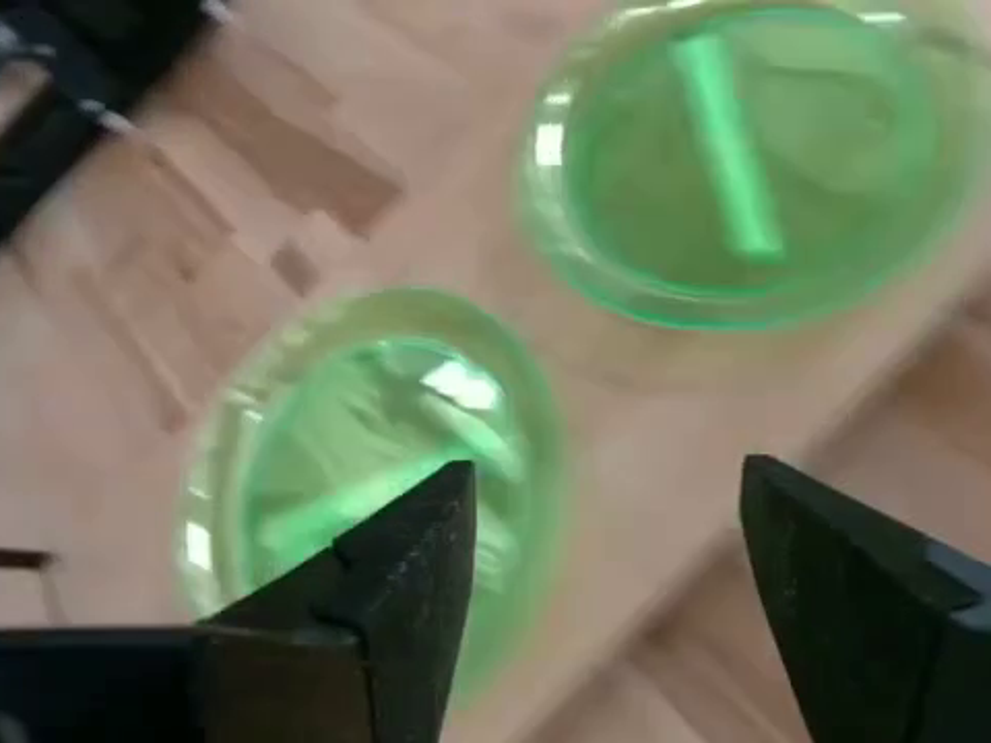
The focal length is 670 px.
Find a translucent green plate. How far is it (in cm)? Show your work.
Position in the image: (762, 135)
Opposite edges: (521, 164), (985, 164)
Size in pixels = 985 - 521 = 464 px
Real size ~ 15.5 cm
Depth = focal length * real size / size in pixels = 670 * 15.5 / 464 = 22.4 cm
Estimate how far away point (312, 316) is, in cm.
27.1
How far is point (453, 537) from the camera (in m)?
0.09
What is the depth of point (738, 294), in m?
0.22
